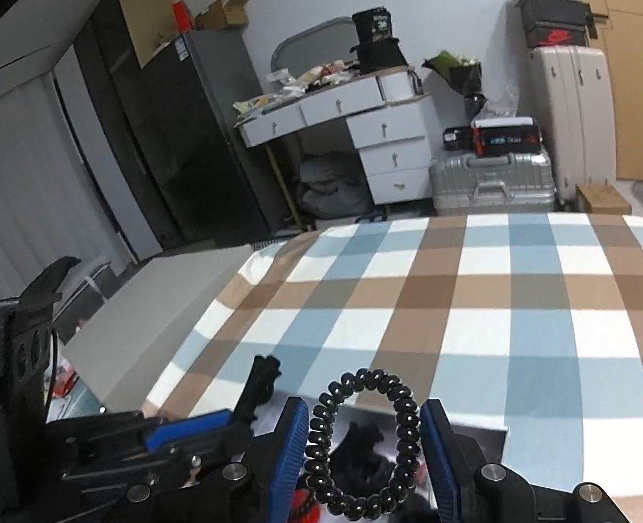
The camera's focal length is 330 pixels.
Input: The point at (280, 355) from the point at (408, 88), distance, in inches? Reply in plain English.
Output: Straight-line distance, the point at (280, 355) to the point at (408, 88): 53.2 in.
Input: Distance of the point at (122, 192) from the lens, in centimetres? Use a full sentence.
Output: The distance between the lens and the point at (122, 192) is 252.0 cm.
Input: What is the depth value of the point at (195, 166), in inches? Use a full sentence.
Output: Relative to the camera, the point at (195, 166) sits at a depth of 77.0 in.
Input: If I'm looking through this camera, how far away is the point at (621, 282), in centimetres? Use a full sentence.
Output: The camera is separated from the point at (621, 282) by 25.2 cm.
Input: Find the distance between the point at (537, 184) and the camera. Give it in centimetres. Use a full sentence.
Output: The z-distance from the camera to the point at (537, 184) is 98.4 cm.
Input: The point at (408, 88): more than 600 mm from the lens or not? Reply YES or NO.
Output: YES
